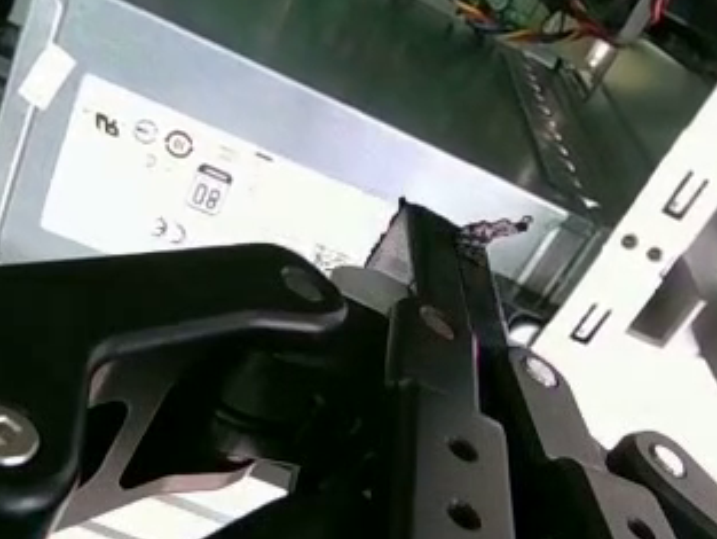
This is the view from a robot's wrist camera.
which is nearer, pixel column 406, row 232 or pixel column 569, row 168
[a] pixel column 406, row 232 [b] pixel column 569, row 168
a
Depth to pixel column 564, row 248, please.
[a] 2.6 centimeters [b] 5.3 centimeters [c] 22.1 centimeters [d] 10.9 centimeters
c
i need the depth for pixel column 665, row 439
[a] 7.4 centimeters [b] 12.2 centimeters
b
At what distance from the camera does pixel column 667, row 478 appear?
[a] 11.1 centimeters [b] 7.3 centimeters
a
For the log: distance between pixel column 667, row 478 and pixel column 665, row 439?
1.2 centimeters
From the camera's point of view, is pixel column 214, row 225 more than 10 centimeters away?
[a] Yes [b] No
a
